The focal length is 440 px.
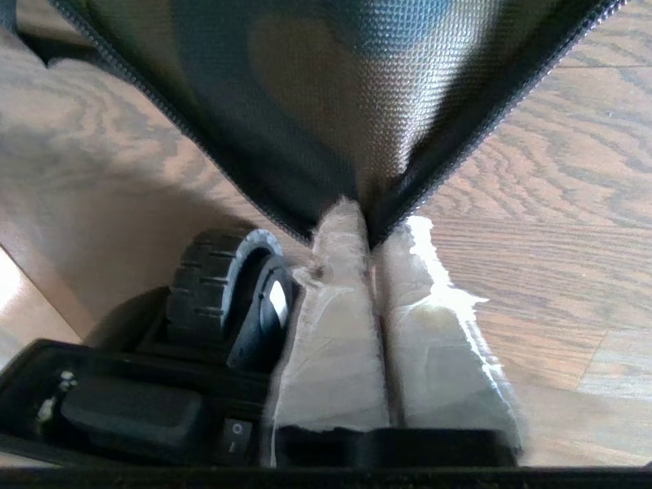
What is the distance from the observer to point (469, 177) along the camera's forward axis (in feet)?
1.08

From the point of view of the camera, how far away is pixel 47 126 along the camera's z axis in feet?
1.32

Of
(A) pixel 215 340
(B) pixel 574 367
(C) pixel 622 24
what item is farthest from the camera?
(B) pixel 574 367

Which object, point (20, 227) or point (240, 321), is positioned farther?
point (20, 227)

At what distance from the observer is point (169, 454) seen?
237mm

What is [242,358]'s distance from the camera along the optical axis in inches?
11.97

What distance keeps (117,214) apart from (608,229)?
1.536 ft

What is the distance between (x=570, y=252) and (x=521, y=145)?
0.12 m

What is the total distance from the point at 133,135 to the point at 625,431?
65.7 cm

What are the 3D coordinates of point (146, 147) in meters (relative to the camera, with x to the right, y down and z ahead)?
(-0.160, -0.087, 0.391)

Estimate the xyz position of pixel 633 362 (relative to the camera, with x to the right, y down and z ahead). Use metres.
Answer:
(0.318, 0.122, 0.442)

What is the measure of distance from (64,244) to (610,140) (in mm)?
584

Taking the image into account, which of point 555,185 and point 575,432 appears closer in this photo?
point 555,185

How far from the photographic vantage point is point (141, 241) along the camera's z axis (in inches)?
19.75

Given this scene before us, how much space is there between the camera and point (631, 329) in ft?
1.33

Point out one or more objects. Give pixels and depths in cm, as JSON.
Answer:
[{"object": "wooden floor", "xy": [608, 204], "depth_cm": 31.6}]

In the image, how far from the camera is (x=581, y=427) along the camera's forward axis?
0.55 m

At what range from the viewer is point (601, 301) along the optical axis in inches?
15.28
